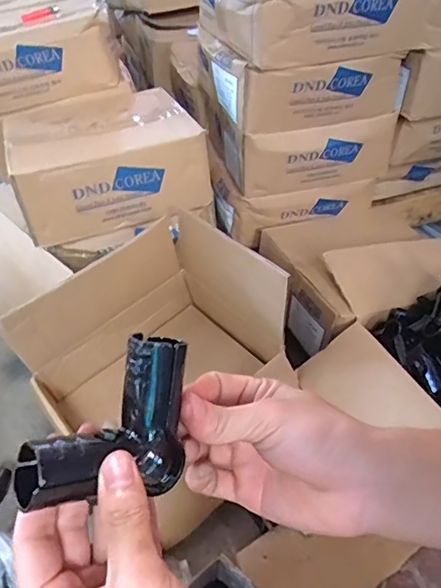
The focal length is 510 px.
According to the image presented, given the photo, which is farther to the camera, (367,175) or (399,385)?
(367,175)

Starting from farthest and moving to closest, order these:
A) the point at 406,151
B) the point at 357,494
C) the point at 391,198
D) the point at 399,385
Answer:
1. the point at 391,198
2. the point at 406,151
3. the point at 399,385
4. the point at 357,494

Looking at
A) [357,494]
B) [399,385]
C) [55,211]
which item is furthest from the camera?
[55,211]

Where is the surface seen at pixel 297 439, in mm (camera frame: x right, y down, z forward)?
(44, 82, 291)

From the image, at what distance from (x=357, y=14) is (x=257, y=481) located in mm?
766

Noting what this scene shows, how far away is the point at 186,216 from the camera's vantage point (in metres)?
0.86

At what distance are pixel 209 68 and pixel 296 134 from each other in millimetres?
219

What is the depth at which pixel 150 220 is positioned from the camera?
0.91 meters

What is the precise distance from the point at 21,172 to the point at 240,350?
1.520 feet

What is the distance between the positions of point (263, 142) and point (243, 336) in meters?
0.35

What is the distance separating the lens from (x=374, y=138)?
3.201ft

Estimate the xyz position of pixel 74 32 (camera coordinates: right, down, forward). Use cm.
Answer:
(-27.6, -49.4, 95.8)

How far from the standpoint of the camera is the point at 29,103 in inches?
40.67

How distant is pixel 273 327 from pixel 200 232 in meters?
0.19

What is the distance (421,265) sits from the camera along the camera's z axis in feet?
2.98

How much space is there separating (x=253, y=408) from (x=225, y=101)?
2.465ft

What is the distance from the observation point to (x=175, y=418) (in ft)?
0.94

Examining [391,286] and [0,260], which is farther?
[0,260]

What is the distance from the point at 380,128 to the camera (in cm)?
96.2

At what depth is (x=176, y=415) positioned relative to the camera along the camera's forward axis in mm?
286

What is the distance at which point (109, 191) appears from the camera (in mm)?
856

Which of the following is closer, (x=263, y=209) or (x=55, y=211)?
(x=55, y=211)

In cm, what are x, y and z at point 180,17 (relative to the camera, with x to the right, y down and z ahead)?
(-11.9, -82.8, 149.8)
